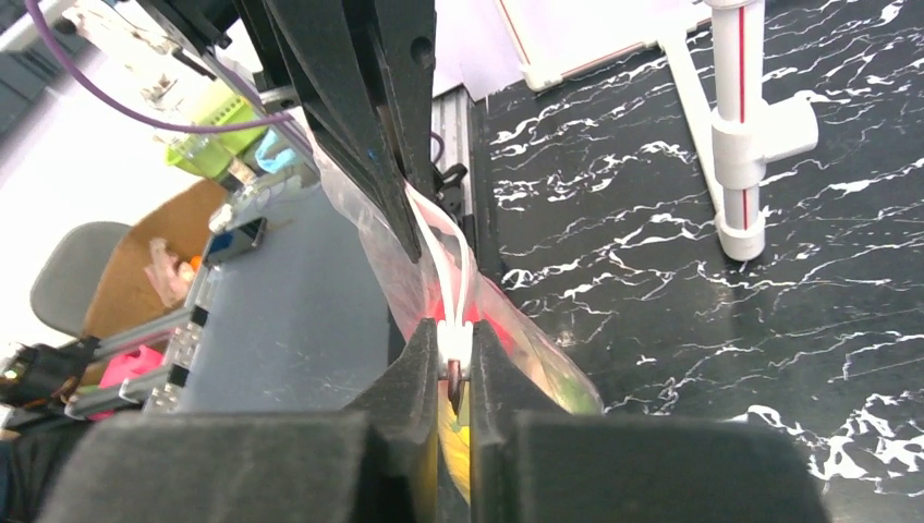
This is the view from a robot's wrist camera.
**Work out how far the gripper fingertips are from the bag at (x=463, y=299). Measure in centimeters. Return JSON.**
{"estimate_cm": 1.6}

